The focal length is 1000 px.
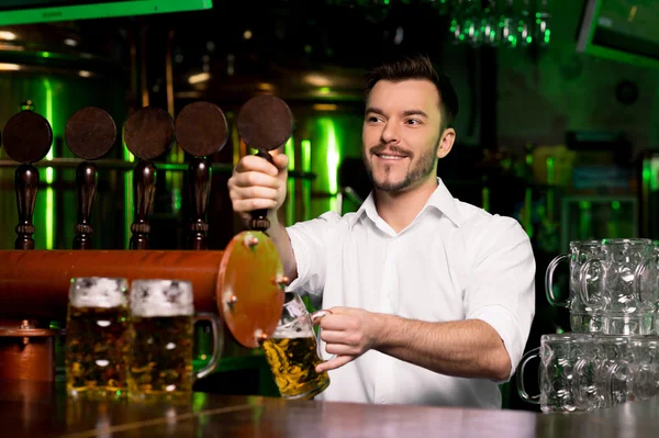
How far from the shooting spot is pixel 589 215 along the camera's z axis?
783 cm

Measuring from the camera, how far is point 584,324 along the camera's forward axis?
7.00 feet

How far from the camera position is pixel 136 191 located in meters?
1.68

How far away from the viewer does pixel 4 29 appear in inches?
167

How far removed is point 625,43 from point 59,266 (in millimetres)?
2890

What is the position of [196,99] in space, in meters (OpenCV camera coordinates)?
(-0.64, -0.57, 4.80)

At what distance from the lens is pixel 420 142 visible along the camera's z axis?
247 cm

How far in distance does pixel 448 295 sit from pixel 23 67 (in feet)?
8.76

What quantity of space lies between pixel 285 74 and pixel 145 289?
356cm

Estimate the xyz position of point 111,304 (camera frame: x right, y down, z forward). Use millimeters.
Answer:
(-298, 117, 1372)

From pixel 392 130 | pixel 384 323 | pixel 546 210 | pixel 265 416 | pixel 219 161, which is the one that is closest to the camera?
pixel 265 416

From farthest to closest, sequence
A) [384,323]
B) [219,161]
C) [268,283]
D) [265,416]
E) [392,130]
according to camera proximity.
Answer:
[219,161]
[392,130]
[384,323]
[268,283]
[265,416]

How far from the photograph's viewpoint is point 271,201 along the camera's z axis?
1527 millimetres

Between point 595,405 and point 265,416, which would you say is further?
point 595,405

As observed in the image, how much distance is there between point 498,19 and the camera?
17.5 ft

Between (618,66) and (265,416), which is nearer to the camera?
(265,416)

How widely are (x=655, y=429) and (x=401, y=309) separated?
131 centimetres

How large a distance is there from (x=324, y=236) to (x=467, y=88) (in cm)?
605

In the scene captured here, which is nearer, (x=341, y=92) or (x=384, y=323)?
(x=384, y=323)

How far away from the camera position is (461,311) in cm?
240

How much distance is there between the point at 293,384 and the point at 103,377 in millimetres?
359

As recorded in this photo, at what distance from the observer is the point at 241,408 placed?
130 cm

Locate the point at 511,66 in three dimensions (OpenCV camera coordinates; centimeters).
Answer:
(152, -128, 841)
